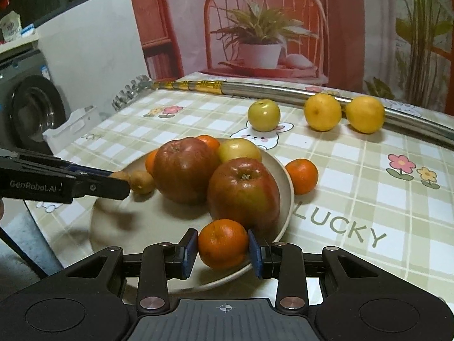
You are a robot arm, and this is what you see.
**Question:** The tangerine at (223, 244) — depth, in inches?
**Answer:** roughly 5.1 in

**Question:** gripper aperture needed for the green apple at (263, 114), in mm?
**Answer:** roughly 48 mm

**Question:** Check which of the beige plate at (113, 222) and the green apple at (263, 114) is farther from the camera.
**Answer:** the green apple

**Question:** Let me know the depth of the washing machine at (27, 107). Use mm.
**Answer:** roughly 1005 mm

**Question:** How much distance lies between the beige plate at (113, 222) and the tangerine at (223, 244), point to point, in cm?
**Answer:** roughly 14.8 cm

